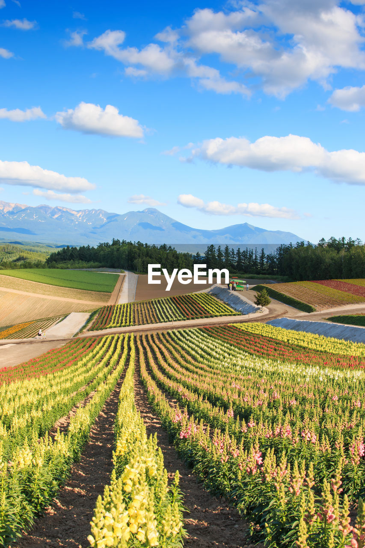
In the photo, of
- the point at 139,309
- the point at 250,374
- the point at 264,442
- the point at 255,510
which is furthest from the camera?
the point at 139,309

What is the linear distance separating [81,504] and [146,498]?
438cm

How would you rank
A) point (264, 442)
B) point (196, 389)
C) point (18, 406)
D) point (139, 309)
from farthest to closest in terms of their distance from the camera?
1. point (139, 309)
2. point (196, 389)
3. point (18, 406)
4. point (264, 442)

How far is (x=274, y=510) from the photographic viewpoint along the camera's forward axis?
613cm

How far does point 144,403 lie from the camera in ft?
62.1

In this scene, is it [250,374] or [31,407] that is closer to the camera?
[31,407]

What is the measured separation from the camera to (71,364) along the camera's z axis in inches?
1113

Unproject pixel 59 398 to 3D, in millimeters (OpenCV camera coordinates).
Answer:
(-5452, 5537, 15773)

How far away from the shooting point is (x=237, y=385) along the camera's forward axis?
59.0ft

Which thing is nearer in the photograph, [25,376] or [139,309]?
[25,376]

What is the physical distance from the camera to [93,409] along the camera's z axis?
14578 millimetres

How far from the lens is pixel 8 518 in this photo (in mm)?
6195

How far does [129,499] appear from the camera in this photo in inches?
252

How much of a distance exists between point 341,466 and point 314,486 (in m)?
1.97

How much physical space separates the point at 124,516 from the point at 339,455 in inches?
236

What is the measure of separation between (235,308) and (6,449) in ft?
168

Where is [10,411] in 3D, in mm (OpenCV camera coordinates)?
(-6463, 5166, 13383)

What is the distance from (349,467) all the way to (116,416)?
9.22m

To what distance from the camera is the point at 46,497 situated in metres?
7.76

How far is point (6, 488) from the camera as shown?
7.00 m

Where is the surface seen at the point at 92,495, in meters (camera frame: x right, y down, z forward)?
(-2.20, 5.40, 8.65)

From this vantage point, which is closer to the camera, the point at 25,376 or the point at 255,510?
the point at 255,510

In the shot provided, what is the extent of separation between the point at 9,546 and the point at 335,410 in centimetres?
1046
